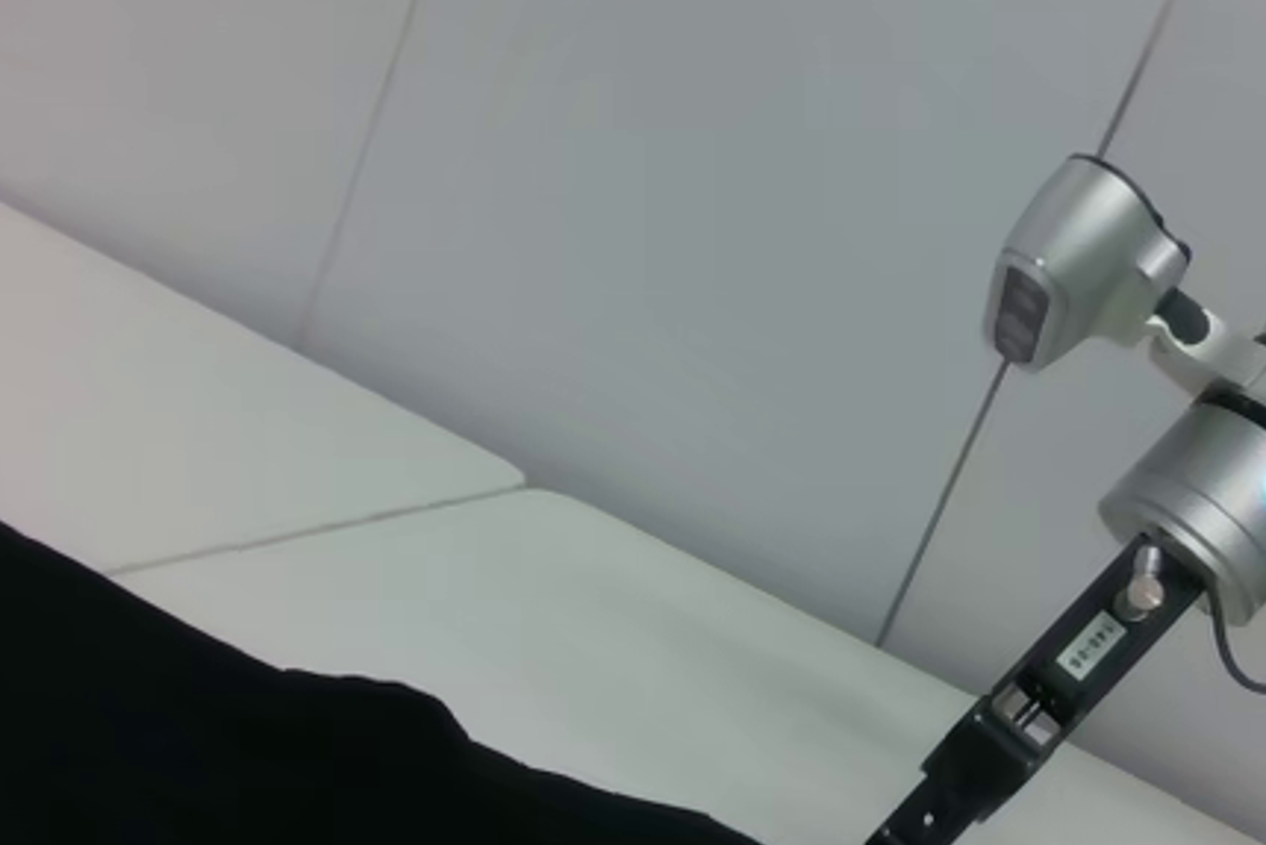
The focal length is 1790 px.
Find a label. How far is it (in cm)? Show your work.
Pixel: (1102, 634)
Opposite edges: (1067, 672), (1115, 620)
Size in the image = √((1115 − 1067)² + (672 − 620)²) = 71 px
True size ≈ 2.0 cm
Distance = focal length × true size ÷ size in the image = 1790 × 2.0 ÷ 71 = 50.4 cm
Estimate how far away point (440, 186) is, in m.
0.957
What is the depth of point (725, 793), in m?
0.642
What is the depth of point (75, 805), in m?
0.469
